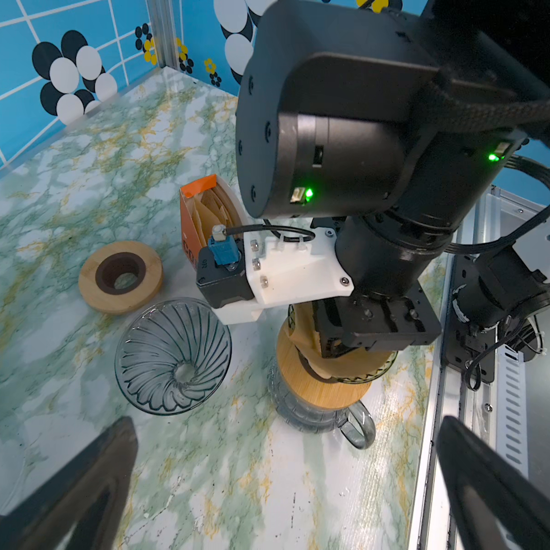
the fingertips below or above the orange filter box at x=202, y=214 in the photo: Below.
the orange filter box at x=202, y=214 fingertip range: 12.5 in.
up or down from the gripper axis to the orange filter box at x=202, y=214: Down.
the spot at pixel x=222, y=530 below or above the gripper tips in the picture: Below.
